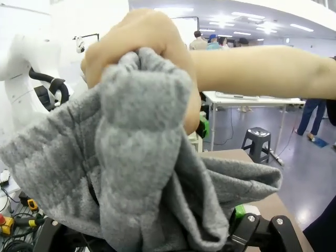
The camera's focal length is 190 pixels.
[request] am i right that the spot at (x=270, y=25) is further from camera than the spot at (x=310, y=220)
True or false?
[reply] True.
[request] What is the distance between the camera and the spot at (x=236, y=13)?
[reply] Approx. 4.16m.
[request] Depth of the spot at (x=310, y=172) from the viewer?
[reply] Approx. 1.90m.
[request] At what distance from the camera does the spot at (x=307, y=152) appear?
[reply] Approx. 2.31m.
